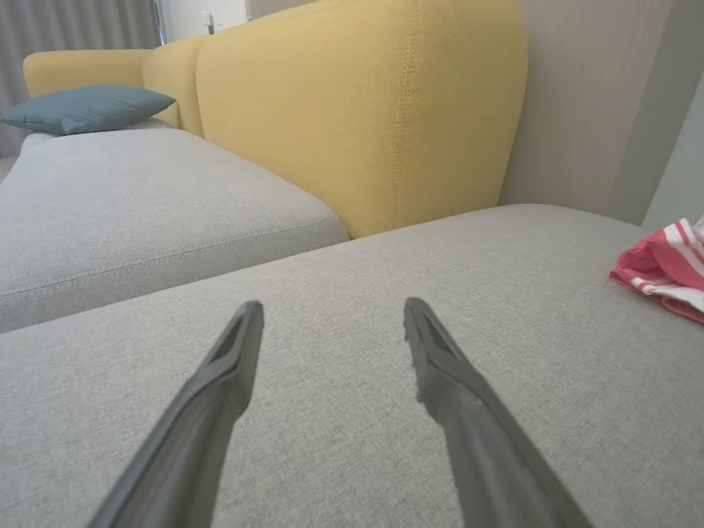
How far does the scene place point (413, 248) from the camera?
1.283ft

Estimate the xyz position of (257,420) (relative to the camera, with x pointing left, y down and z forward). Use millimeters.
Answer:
(49, 81, 179)

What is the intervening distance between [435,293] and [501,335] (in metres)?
0.062

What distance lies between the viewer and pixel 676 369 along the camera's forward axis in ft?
0.760

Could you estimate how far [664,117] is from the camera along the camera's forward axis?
2.001 feet

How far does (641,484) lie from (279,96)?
0.834 meters

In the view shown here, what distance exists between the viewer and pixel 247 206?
56.2cm

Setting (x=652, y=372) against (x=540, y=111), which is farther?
(x=540, y=111)

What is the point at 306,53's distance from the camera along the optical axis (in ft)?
2.203

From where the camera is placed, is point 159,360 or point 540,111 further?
point 540,111

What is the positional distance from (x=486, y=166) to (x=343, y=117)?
26.9cm

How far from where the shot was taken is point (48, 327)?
10.34 inches

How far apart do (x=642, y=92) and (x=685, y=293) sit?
0.409 meters

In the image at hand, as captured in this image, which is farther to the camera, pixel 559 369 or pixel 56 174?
pixel 56 174

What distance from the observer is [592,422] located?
190 millimetres

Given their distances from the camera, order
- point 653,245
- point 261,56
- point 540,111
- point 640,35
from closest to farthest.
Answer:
1. point 653,245
2. point 640,35
3. point 540,111
4. point 261,56

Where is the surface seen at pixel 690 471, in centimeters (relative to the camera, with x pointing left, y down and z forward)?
(-16.6, 10.1, 17.0)

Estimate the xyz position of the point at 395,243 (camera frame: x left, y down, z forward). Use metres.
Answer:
(-0.049, -0.023, 0.409)

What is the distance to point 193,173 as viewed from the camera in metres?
0.686

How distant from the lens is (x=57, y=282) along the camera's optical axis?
0.390 metres

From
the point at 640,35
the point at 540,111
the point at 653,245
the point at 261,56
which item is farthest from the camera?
the point at 261,56

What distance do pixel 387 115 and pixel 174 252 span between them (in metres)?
0.363

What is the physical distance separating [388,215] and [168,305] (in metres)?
0.406
